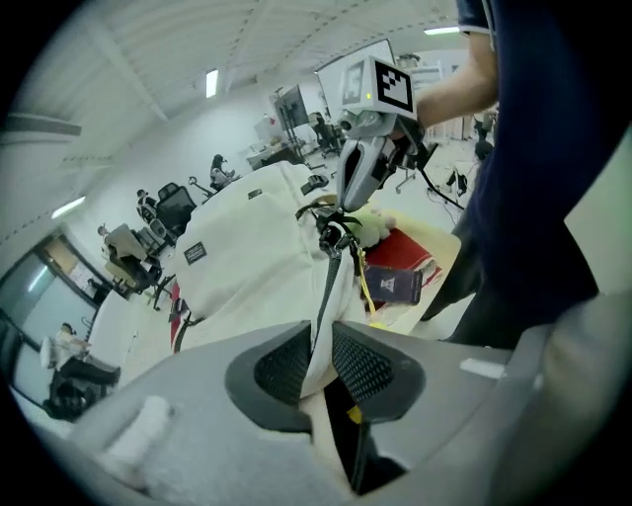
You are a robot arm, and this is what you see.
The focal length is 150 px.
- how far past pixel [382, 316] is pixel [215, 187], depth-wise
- Approximately 2432 millimeters.
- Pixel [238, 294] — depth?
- Approximately 216 millimeters.
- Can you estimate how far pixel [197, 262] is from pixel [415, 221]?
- Approximately 423 millimeters.
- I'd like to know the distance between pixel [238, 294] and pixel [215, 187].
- Approximately 3388 millimeters.
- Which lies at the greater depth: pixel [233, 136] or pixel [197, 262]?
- Pixel [233, 136].
